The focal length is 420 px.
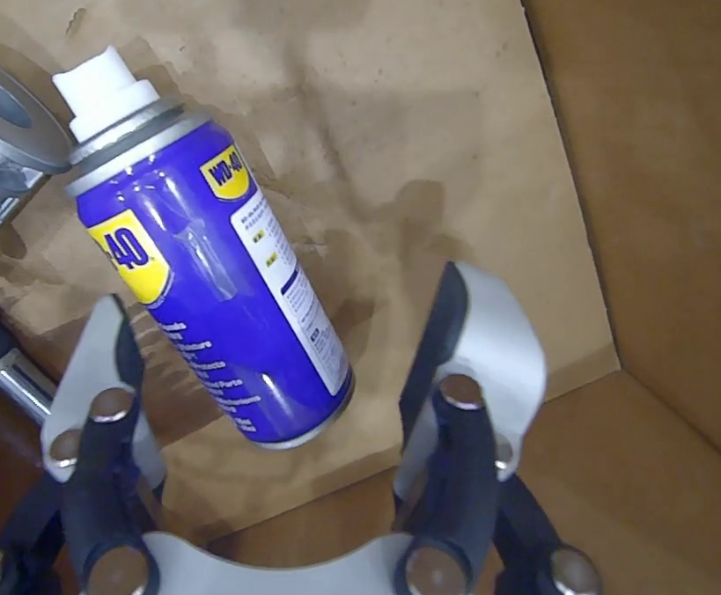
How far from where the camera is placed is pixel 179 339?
0.369 ft

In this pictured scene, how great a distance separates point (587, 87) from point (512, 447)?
0.319ft

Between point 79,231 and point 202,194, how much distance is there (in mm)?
66

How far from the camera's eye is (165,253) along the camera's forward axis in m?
0.10

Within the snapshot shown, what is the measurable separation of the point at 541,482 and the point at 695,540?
4.8cm

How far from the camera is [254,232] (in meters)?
0.11

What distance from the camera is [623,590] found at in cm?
14.0

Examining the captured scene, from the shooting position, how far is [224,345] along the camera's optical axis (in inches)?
4.38

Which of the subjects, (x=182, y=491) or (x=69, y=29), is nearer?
(x=69, y=29)

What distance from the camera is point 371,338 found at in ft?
0.56

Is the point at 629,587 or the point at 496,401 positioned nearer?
the point at 496,401

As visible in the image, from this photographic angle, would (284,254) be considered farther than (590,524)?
No

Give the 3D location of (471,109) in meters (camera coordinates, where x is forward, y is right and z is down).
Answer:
(0.135, 0.035, -0.058)

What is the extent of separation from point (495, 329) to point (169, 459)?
16.1cm

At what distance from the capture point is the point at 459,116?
135 millimetres

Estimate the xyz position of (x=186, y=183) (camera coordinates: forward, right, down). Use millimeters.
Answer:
(94, -41, -25)

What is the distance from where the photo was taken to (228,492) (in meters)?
0.20

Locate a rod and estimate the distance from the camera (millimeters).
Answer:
[5, 373], 137 millimeters
